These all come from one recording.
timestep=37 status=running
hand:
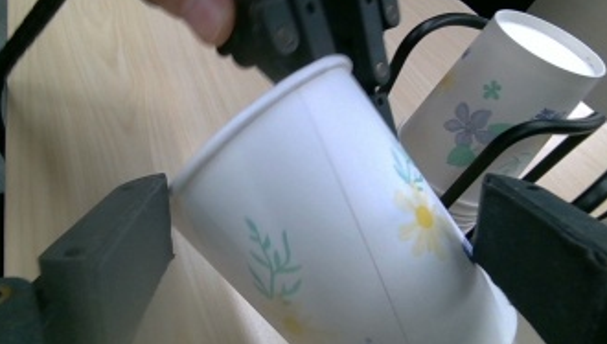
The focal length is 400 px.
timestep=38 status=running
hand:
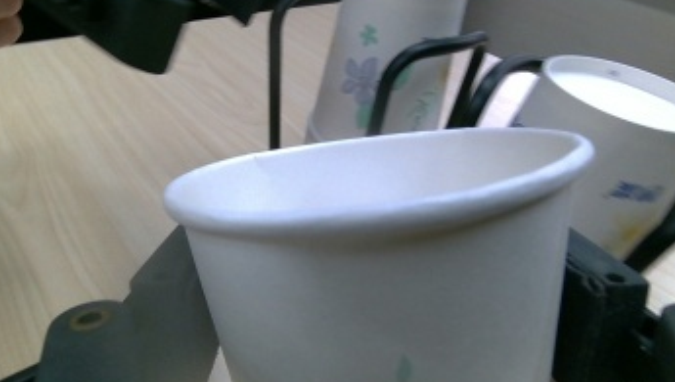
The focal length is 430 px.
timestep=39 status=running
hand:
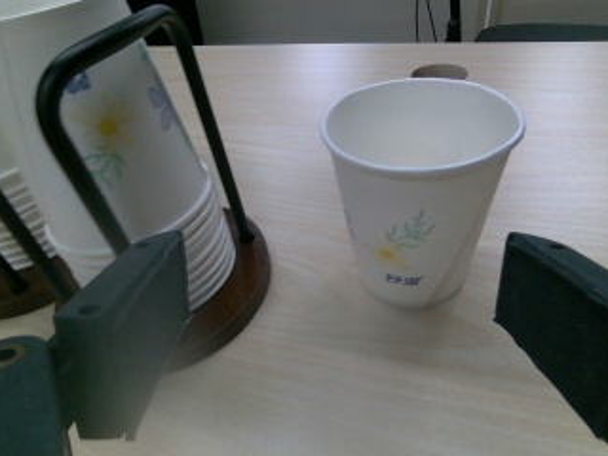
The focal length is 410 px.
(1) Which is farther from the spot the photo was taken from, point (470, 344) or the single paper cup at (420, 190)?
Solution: Point (470, 344) lies farther out.
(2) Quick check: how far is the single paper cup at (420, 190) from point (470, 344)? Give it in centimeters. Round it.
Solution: 7 centimeters
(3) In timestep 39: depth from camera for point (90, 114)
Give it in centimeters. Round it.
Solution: Estimated at 13 centimeters.
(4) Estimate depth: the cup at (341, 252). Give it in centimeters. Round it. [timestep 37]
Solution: Approximately 9 centimeters.
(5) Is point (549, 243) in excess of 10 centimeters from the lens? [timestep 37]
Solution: nope
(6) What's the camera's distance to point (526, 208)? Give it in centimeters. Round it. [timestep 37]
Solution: It's about 8 centimeters away.
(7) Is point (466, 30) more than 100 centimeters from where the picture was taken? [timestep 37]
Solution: nope
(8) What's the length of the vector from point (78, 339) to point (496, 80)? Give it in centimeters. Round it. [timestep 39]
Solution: Just about 38 centimeters.
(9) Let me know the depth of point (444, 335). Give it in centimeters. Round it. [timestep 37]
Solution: Point (444, 335) sits about 10 centimeters away.
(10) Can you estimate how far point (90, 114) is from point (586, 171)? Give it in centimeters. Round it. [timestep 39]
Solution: Just about 26 centimeters.
